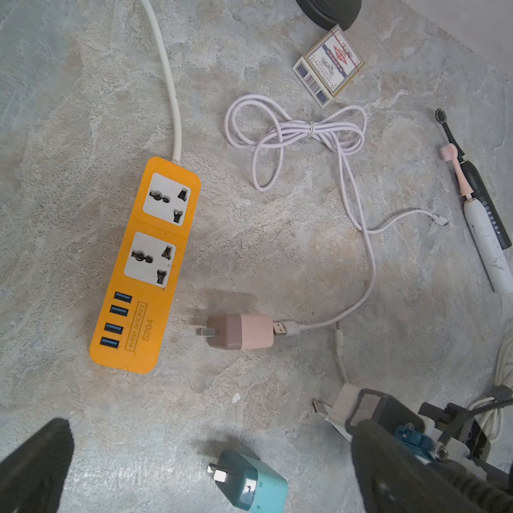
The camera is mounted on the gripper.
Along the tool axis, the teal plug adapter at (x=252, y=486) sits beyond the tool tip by 61 mm.
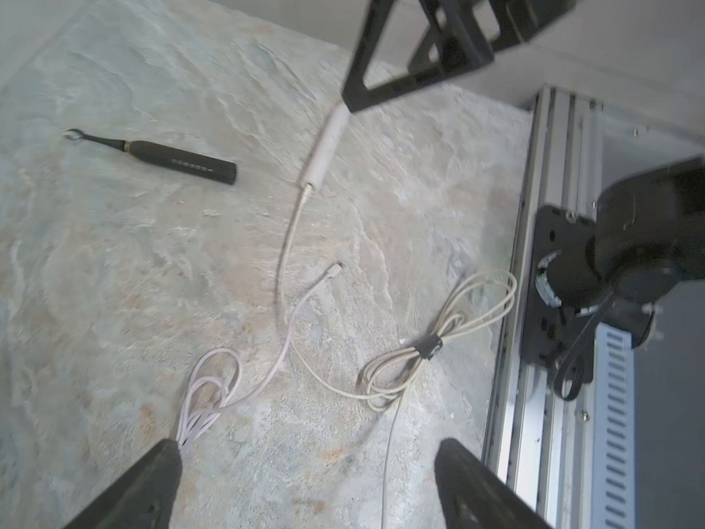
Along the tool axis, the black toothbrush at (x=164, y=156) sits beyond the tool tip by 324 mm.
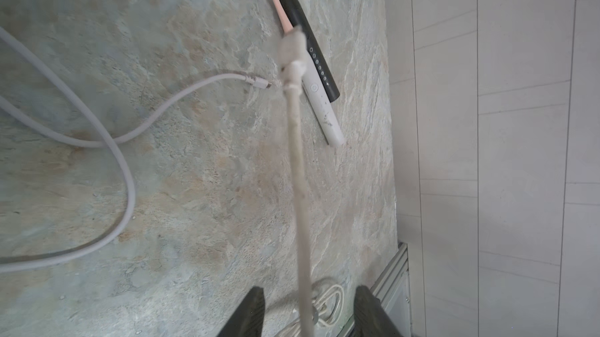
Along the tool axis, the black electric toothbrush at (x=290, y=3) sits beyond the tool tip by 236 mm.
